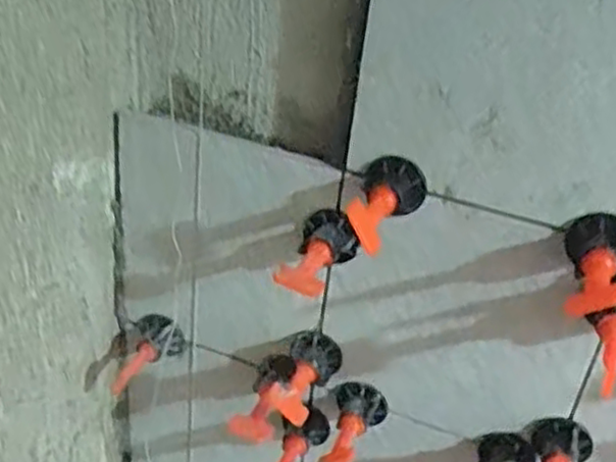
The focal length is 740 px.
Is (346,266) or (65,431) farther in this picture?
(65,431)

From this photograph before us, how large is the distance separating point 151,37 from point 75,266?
13.9cm

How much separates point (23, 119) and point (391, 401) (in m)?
0.260

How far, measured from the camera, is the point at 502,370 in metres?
0.408

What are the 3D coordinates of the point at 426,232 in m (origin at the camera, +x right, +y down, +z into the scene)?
(0.062, 0.001, 0.387)

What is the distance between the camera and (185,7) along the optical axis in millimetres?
403

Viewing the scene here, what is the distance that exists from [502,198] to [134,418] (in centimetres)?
33.2

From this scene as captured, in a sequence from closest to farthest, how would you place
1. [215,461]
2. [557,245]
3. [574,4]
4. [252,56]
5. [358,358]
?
[574,4]
[557,245]
[252,56]
[358,358]
[215,461]

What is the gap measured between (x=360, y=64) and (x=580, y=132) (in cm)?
10.7

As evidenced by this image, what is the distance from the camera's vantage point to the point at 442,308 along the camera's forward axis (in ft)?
1.324

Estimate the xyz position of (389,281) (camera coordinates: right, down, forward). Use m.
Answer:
(0.045, 0.028, 0.408)

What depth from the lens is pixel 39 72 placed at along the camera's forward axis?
1.196 feet

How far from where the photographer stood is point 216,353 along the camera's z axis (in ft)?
1.594

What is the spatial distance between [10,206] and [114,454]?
0.252 metres

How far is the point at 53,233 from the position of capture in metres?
0.402

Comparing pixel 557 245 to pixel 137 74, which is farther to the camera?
pixel 137 74

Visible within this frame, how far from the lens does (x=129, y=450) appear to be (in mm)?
578

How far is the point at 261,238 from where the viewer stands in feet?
1.405

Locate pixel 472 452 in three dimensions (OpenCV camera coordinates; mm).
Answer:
(98, 132, 437)

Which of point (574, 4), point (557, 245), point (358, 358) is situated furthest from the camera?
point (358, 358)

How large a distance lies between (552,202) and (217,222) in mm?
189

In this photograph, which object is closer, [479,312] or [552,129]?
[552,129]

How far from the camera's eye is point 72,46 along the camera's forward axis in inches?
15.19
